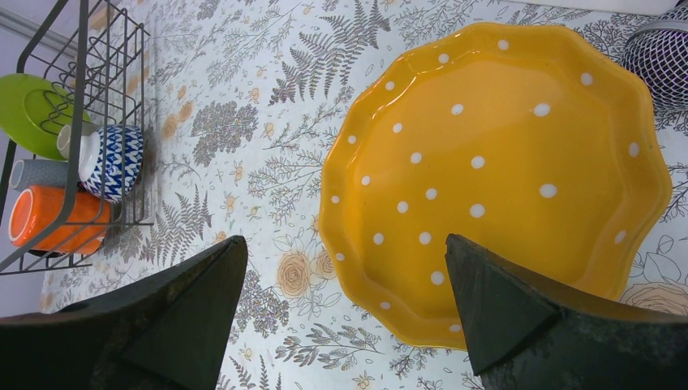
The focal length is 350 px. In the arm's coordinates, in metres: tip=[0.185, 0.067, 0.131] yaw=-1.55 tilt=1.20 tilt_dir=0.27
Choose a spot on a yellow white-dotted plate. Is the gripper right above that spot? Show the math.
Yellow white-dotted plate: at (495, 149)
Spot straight below the gripper: (421, 256)
Error right in the image ≈ 0.049 m
Error up in the image ≈ 0.059 m
Image right, in the arm's axes = (cos(yaw), sin(yaw)) = (cos(-1.55), sin(-1.55)) = (0.021, -1.000)
Image up, in the arm's axes = (-sin(yaw), cos(yaw)) = (1.000, 0.021)
Move = error right * image right + error up * image up = 0.049 * (0.021, -1.000) + 0.059 * (1.000, 0.021) = (0.060, -0.048) m
Target = tip + move = (0.185, 0.067) + (0.060, -0.048) = (0.245, 0.019) m
Distance to move = sqrt(0.060^2 + (-0.048)^2) = 0.077 m
Lined up (within 0.02 m)? 0.077 >= 0.02, so no
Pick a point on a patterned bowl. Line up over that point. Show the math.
Patterned bowl: at (120, 178)
Spot straight below the gripper: (421, 256)
Error right in the image ≈ -0.413 m
Error up in the image ≈ 0.124 m
Image right, in the arm's axes = (cos(yaw), sin(yaw)) = (cos(-1.55), sin(-1.55)) = (0.021, -1.000)
Image up, in the arm's axes = (-sin(yaw), cos(yaw)) = (1.000, 0.021)
Move = error right * image right + error up * image up = -0.413 * (0.021, -1.000) + 0.124 * (1.000, 0.021) = (0.115, 0.416) m
Target = tip + move = (0.185, 0.067) + (0.115, 0.416) = (0.300, 0.483) m
Distance to move = sqrt(0.115^2 + 0.416^2) = 0.432 m
Already lined up (within 0.02 m)? 0.432 >= 0.02, so no
